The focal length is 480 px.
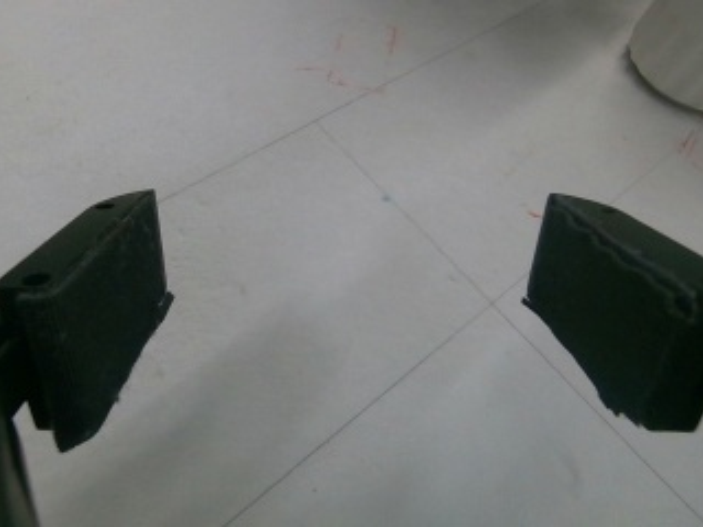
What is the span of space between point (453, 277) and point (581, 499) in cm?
7.0

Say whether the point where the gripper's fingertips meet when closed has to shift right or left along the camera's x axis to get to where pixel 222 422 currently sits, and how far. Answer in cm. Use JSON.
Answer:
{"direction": "left", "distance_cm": 3.1}

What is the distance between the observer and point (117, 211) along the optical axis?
0.278 feet

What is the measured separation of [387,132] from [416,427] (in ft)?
0.353

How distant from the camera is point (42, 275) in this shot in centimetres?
6.7

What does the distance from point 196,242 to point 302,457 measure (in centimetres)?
7.3

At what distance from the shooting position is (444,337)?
0.483 feet

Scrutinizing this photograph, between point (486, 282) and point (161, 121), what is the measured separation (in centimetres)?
12.8

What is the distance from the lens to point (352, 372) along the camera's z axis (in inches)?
5.41

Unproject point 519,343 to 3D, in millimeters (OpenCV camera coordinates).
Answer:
(51, 25, 150)

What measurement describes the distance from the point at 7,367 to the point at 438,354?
110mm

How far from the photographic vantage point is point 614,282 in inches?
3.08

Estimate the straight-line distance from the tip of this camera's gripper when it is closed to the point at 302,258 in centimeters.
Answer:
4.7

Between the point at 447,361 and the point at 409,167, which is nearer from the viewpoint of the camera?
the point at 447,361

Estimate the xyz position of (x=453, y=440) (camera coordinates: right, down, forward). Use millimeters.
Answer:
(28, 48, 133)

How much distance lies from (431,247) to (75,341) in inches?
4.61

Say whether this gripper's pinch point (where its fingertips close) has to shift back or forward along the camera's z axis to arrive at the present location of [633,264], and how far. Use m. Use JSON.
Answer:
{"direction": "back", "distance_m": 0.033}

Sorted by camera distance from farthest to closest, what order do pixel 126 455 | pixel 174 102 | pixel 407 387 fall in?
pixel 174 102 → pixel 407 387 → pixel 126 455

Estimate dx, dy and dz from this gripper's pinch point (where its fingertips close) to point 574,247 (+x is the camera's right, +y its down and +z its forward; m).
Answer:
(0.043, 0.002, -0.020)

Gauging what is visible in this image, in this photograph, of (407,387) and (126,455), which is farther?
(407,387)

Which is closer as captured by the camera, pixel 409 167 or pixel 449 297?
pixel 449 297

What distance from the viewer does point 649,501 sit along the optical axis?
0.133 metres

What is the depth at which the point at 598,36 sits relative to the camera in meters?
0.228

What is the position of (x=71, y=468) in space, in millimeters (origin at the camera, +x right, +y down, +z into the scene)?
(-70, 52, 114)

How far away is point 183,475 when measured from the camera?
117mm

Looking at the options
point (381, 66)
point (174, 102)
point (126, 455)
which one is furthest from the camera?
point (381, 66)

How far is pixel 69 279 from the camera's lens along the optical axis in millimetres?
66
